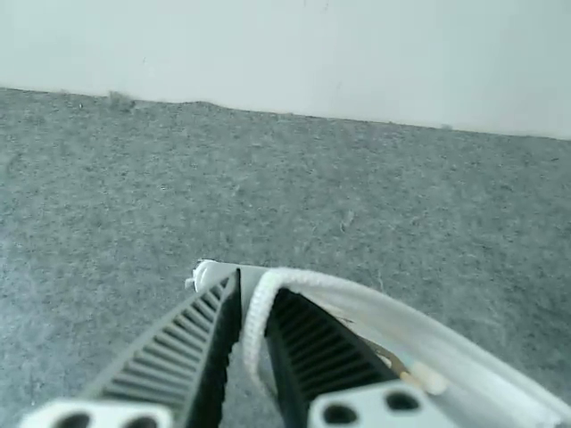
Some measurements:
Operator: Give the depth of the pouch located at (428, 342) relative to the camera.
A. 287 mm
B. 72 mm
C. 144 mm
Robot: C
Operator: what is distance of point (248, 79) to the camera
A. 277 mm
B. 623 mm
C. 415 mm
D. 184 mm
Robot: C
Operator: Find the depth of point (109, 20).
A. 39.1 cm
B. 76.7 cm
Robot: A
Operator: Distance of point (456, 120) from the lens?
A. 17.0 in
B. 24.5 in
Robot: A
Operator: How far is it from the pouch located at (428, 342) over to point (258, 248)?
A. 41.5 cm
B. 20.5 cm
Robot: B
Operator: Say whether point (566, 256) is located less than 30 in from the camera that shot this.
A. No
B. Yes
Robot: B
